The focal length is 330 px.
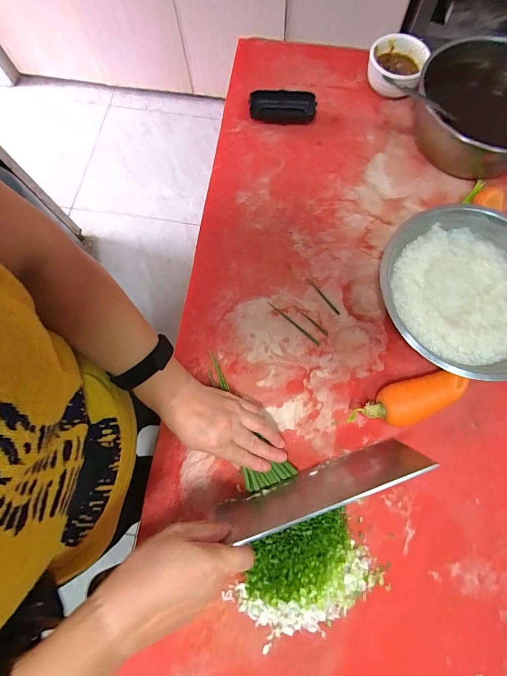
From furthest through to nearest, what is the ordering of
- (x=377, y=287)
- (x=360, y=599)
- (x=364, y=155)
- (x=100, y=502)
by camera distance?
(x=364, y=155) > (x=377, y=287) > (x=360, y=599) > (x=100, y=502)

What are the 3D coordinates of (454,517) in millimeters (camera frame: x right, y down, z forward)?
(245, 216, 394)

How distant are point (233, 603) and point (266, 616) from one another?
39 millimetres

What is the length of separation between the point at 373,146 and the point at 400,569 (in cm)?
61.4

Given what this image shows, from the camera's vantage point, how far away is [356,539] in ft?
1.283

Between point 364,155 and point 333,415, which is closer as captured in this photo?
point 333,415

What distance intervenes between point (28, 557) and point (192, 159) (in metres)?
1.658

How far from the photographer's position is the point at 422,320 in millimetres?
404

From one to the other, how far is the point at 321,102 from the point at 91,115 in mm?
1377

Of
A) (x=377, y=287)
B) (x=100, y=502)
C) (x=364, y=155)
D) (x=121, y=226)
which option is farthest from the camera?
(x=121, y=226)

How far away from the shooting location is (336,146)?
20.82 inches

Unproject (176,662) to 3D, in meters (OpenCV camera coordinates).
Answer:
(-0.080, 0.345, 0.373)

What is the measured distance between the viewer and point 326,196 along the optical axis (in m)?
0.511

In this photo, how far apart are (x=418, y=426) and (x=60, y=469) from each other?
1.280 ft

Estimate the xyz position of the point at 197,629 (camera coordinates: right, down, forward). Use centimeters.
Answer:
(-5.9, 31.7, 37.8)

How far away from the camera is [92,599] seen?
254mm

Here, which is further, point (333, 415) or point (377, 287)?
point (377, 287)

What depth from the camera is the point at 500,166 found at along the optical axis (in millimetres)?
473

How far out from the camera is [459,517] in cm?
39.4

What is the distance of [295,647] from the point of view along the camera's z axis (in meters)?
0.371

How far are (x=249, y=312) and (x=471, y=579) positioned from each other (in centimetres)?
41.8

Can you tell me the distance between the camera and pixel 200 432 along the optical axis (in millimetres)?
374

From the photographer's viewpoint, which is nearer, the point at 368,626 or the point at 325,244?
the point at 368,626
